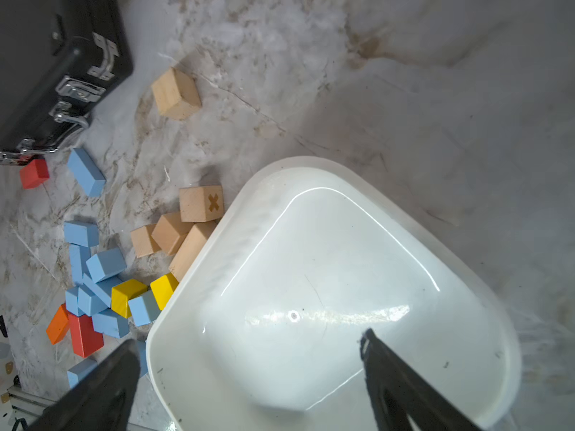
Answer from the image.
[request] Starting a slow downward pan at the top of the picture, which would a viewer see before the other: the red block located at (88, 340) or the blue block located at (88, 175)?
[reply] the blue block
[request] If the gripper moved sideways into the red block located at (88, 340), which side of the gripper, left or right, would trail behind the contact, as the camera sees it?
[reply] right
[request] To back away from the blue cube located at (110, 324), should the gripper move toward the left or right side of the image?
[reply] right
